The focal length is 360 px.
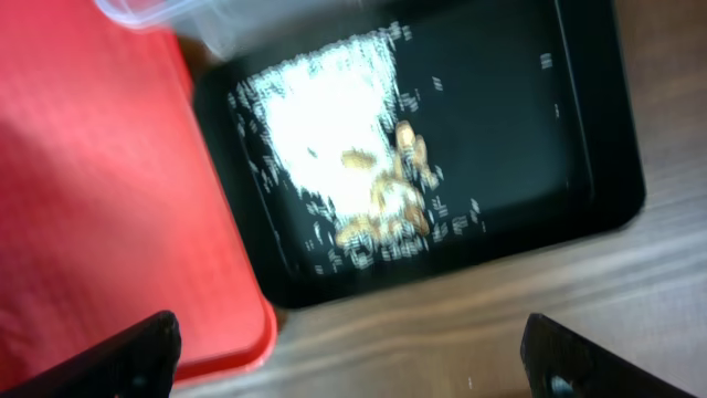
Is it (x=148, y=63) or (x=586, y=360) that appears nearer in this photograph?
(x=586, y=360)

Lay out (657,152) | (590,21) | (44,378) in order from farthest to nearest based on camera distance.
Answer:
(657,152), (590,21), (44,378)

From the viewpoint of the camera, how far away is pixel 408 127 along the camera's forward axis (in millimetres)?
264

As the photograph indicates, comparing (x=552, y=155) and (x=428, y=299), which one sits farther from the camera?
(x=428, y=299)

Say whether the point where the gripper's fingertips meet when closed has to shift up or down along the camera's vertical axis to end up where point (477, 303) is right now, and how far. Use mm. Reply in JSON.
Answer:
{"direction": "down", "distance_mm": 51}

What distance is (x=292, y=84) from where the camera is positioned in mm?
269

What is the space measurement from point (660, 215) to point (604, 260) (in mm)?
50

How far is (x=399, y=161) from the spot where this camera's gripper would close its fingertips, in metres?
0.188

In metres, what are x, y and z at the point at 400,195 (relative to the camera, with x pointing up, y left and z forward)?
(0.002, -0.038, 0.273)

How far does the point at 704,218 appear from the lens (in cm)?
26.1

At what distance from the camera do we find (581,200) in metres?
0.265

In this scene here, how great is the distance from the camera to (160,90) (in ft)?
0.926

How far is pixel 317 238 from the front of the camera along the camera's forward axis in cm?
29.2

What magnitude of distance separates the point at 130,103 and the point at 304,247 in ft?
0.596

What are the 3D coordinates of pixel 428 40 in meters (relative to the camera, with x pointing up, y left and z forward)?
(0.112, -0.055, 0.254)

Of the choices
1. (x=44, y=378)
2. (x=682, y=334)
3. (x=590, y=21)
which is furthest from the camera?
(x=682, y=334)

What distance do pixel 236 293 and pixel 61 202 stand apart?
17.4 centimetres

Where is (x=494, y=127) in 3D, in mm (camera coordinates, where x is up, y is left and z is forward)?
(51, -105, 261)

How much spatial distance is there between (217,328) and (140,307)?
0.073m

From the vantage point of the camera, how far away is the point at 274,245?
0.962ft

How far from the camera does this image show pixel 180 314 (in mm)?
320

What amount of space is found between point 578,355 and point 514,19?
24.2 cm

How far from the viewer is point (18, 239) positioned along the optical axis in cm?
32.3

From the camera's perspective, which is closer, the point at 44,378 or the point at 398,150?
the point at 44,378

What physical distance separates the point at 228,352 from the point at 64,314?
0.531ft

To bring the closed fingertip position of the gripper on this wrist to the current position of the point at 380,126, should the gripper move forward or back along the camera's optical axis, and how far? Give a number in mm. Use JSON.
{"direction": "forward", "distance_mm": 173}

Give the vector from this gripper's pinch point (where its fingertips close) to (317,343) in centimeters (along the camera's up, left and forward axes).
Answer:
(-9.3, 2.8, 22.0)
